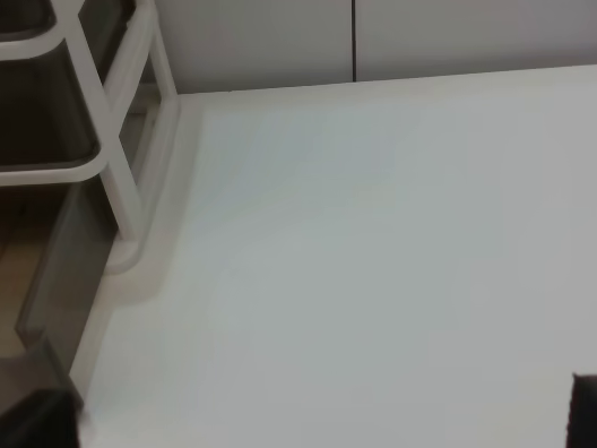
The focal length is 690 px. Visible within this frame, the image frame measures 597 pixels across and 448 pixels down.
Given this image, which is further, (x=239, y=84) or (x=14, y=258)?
(x=239, y=84)

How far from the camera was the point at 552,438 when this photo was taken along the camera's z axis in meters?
0.40

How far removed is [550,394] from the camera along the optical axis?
42.3cm

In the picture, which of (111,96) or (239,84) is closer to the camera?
(111,96)

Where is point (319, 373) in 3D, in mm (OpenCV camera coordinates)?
(13, 96, 441)

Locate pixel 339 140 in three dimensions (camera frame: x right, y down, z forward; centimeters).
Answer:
(3.7, -7.4, 61.8)

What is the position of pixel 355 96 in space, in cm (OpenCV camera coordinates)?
(5.5, -12.2, 66.7)

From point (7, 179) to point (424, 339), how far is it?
291 mm

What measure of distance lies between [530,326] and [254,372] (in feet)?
0.61

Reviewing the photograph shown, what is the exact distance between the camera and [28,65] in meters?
0.41

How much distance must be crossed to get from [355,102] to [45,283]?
36.0cm

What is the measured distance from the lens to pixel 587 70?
26.73 inches

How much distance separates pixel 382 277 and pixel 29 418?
1.335 ft

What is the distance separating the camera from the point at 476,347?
1.476 feet

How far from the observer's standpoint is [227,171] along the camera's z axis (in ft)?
1.95

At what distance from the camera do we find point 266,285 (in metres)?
0.50

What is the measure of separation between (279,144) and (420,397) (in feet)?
0.92

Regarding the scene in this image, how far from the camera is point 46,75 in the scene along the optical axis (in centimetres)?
41.4

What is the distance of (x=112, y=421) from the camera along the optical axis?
1.391ft

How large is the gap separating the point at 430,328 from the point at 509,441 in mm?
89
